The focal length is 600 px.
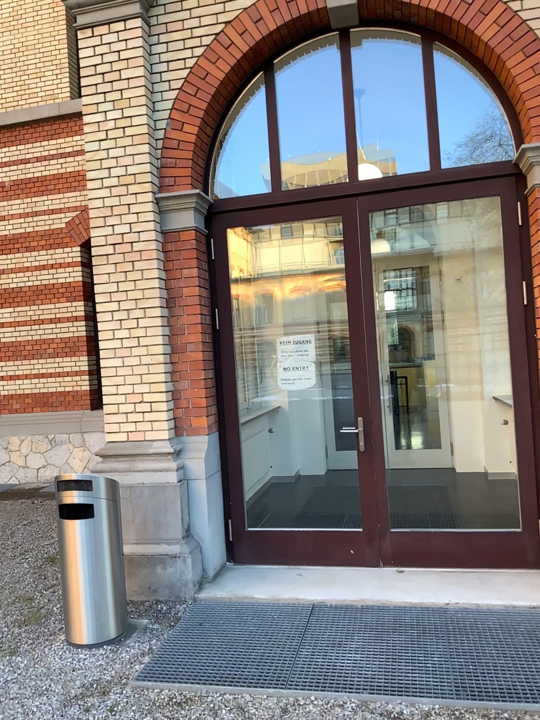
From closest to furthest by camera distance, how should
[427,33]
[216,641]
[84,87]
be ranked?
[216,641], [427,33], [84,87]

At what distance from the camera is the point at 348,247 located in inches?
174

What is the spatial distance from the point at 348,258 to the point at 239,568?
2.47m

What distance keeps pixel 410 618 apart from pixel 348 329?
1995 mm

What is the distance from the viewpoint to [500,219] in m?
4.09

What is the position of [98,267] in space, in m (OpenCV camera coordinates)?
(-1.28, -0.64, 4.47)

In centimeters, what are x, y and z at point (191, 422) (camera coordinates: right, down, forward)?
(-58, 52, 443)

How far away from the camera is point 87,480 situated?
3.62m

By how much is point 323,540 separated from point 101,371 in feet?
6.88

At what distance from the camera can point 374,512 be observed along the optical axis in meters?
4.38

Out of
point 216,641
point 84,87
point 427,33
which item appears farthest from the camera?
point 84,87

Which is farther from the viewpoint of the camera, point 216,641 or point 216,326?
point 216,326

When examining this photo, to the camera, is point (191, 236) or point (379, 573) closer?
point (379, 573)

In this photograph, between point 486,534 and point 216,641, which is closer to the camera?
point 216,641

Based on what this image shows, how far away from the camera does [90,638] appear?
3484mm

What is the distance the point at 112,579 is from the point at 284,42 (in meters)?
3.89

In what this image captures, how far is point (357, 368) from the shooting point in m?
4.40

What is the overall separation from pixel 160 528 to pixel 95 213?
2.37m

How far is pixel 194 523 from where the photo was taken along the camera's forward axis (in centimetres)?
431

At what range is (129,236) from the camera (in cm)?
440

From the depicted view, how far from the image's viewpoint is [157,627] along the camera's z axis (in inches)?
145

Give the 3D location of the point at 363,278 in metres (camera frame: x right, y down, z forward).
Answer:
(0.70, -0.55, 4.41)

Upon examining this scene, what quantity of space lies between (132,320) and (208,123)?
1580 mm
